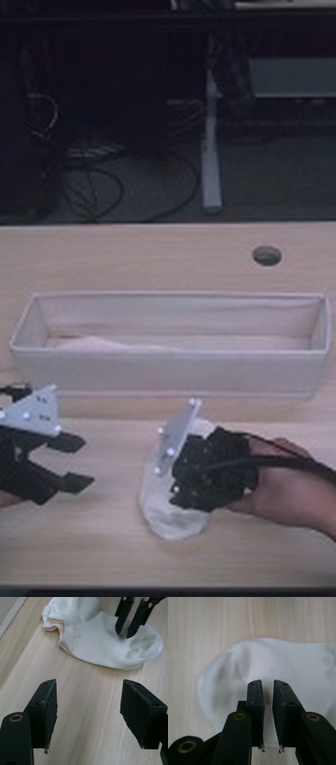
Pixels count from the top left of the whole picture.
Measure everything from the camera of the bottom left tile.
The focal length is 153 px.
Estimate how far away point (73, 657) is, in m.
0.199
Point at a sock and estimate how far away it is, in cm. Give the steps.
Location: (103, 639)
Edge pixels: (45, 605), (148, 661)
Apparent span = sqrt((148 - 45)**2 + (661 - 605)**2) = 117 px
Actual span ~ 16.5 cm
Distance from the camera = focal length * actual span / apparent span = 153 * 16.5 / 117 = 21.6 cm
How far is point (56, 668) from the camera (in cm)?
19.2
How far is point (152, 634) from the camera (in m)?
0.199
